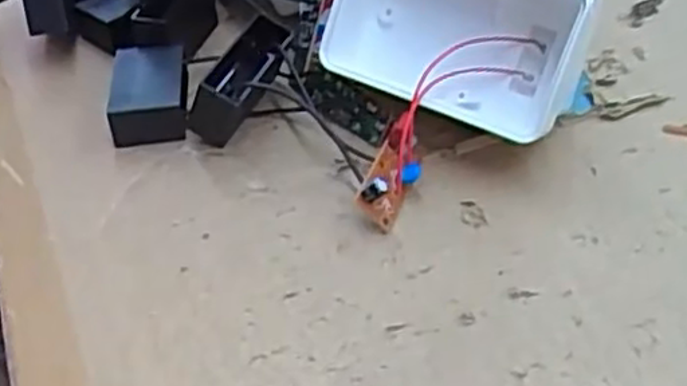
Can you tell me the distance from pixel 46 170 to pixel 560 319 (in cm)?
20.2

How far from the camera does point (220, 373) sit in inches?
10.38

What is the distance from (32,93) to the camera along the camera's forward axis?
1.283ft

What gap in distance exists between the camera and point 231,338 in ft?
0.897

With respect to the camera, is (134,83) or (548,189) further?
(134,83)

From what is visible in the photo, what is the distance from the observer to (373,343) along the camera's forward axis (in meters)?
0.270

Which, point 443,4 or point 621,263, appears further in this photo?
point 443,4

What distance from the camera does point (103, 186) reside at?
336 millimetres

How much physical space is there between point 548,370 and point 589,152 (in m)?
0.101

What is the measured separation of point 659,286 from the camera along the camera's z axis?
10.92 inches

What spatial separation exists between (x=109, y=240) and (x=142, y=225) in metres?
0.013

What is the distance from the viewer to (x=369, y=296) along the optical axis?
0.283 meters

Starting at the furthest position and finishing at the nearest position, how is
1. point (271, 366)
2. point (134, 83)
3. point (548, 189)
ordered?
point (134, 83)
point (548, 189)
point (271, 366)

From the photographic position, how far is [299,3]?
0.374m

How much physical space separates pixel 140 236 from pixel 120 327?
40 mm

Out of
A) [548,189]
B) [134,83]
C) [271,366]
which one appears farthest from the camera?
[134,83]

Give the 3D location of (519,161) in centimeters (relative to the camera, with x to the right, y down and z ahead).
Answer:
(6.4, -1.2, 32.9)

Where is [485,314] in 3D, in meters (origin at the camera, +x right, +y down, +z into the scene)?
(0.043, 0.037, 0.275)

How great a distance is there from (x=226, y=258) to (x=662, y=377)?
5.50 inches

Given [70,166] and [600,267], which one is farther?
[70,166]

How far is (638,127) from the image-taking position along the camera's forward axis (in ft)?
1.107

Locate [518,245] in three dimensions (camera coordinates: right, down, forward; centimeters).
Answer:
(5.7, 1.7, 29.5)

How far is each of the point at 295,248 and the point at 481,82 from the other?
0.303 feet
